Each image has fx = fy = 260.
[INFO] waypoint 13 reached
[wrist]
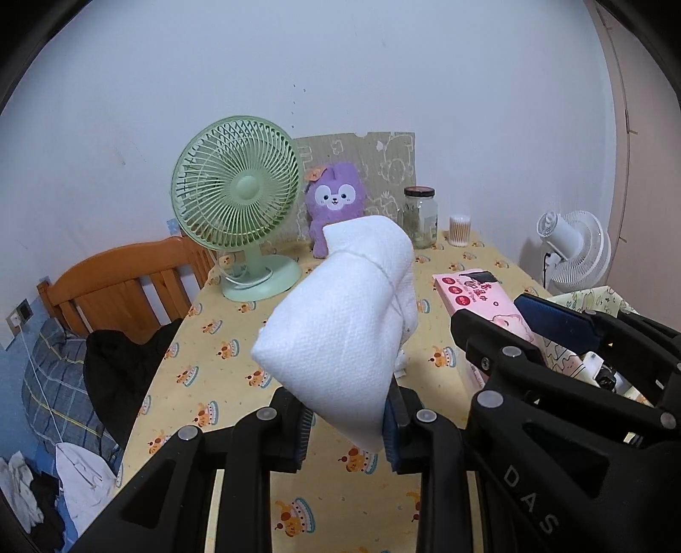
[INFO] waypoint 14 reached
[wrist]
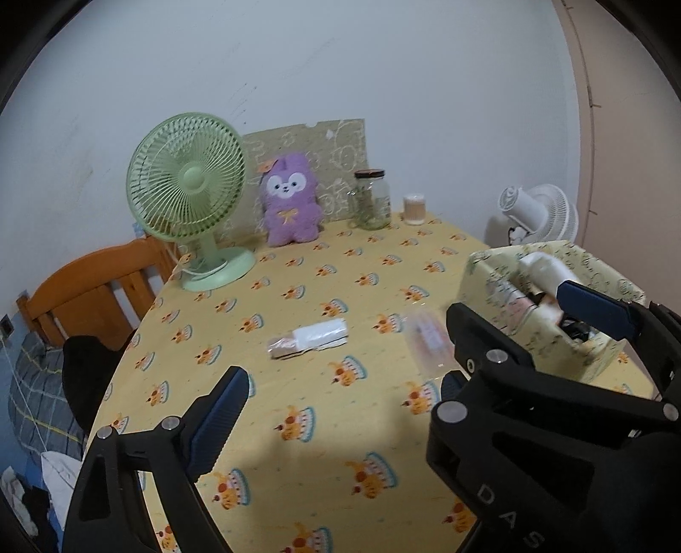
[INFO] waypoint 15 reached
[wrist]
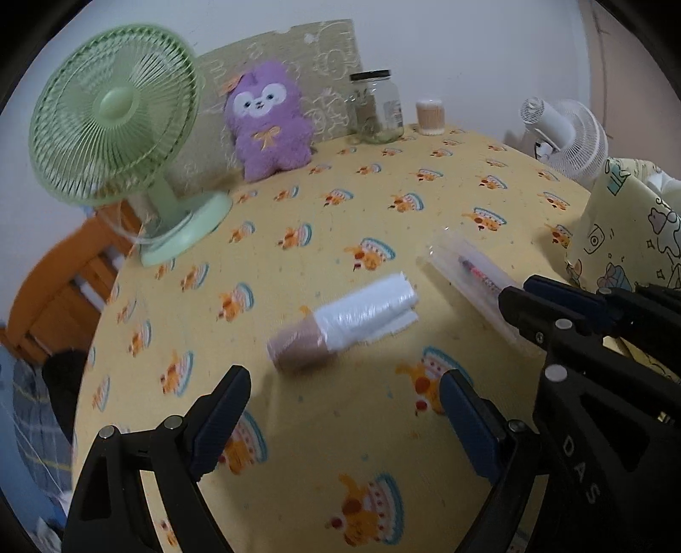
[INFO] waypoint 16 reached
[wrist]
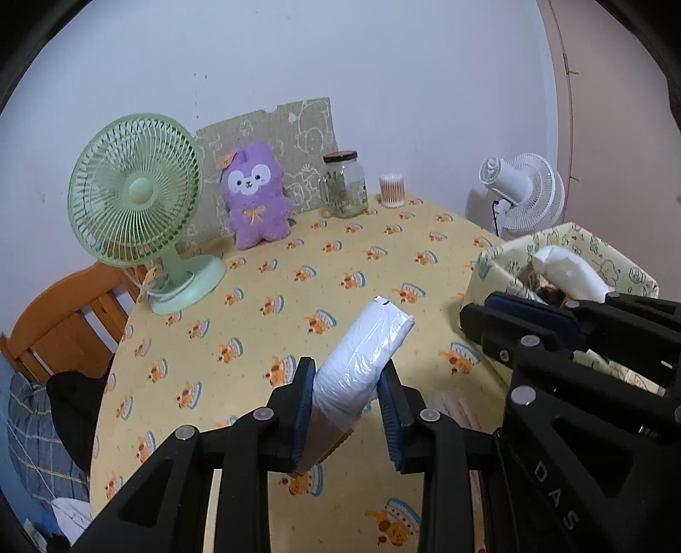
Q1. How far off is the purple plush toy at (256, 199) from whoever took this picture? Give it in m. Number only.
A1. 0.473

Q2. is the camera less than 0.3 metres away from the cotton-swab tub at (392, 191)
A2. No

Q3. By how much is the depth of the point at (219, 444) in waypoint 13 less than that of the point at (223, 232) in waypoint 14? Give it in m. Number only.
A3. 0.578

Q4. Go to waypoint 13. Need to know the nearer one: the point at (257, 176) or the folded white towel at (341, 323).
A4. folded white towel at (341, 323)

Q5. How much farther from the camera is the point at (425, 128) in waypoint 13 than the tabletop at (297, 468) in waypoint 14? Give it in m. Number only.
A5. 0.374

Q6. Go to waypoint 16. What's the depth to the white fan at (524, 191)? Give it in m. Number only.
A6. 0.594

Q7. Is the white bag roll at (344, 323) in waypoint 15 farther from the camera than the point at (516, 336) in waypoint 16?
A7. Yes

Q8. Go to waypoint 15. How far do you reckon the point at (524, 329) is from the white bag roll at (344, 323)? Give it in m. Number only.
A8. 0.096

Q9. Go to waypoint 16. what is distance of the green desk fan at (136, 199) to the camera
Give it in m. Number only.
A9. 0.239

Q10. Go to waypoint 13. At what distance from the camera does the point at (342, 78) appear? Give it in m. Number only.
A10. 0.466

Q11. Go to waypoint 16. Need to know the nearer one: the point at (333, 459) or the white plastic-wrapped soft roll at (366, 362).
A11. white plastic-wrapped soft roll at (366, 362)

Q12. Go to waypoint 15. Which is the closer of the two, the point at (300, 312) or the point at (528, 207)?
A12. point at (300, 312)

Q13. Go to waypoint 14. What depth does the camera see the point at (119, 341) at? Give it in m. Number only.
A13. 0.671

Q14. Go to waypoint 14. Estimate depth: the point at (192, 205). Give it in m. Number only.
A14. 0.345

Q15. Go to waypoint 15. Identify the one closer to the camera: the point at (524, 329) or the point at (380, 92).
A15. point at (524, 329)

